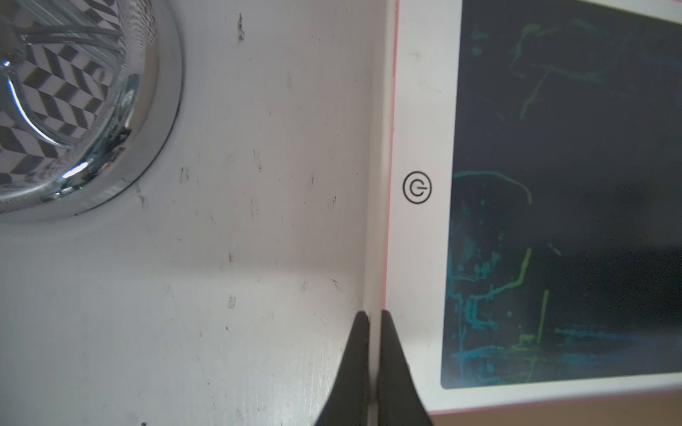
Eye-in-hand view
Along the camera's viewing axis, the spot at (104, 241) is 12.8 cm out.
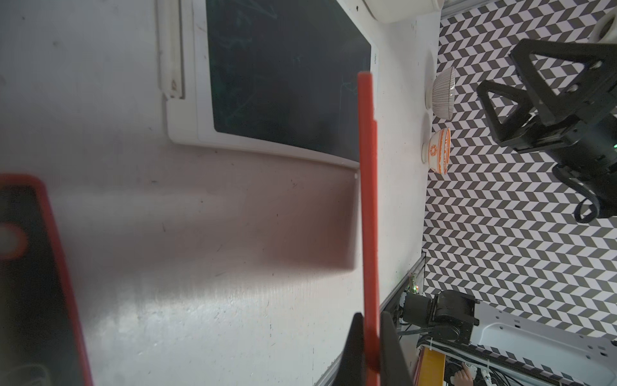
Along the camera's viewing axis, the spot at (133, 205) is 9.9 cm out.
